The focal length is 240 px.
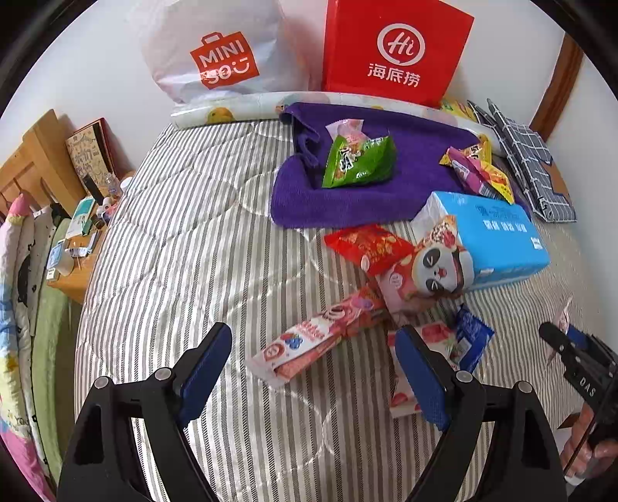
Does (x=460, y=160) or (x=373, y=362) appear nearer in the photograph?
(x=373, y=362)

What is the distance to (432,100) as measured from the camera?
0.333 meters

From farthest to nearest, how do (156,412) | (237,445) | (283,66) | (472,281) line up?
(283,66), (472,281), (237,445), (156,412)

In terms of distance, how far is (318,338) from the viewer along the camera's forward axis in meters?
0.142

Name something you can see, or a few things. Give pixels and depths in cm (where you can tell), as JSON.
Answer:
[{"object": "cluttered wooden bedside table", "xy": [77, 255]}, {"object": "panda packet", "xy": [429, 273], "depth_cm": 14.8}, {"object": "purple towel", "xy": [425, 154], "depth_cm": 31.0}, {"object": "long pink wafer packet", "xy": [316, 335], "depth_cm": 14.3}, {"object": "green packet", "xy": [357, 162], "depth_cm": 23.0}, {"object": "red paper bag", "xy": [394, 50]}]

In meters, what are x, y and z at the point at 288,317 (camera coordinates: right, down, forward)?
(-0.020, 0.043, 0.181)

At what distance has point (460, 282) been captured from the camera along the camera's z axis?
0.475 feet

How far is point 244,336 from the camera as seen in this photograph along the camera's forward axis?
0.558ft

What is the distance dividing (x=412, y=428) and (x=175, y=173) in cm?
37.7

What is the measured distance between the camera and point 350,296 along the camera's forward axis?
6.98 inches

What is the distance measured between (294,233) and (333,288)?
65 millimetres

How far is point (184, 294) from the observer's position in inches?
7.15

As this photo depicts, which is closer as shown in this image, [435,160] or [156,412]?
[156,412]

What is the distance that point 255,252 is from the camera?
0.684 ft

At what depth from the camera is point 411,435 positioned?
138 mm

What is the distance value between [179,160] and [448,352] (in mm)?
375

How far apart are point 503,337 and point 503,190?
0.170 meters

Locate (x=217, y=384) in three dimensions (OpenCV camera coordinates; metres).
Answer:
(-0.072, 0.090, 0.149)
